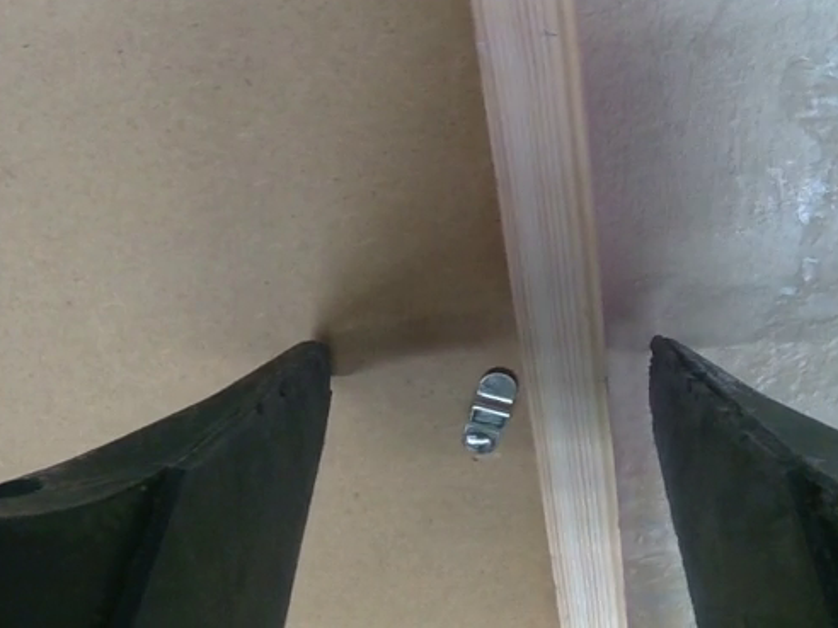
Q: Work out how far the gripper fingertips are from the metal clip at [494, 397]. Give it in m. Tell me briefly.
A: 0.012 metres away.
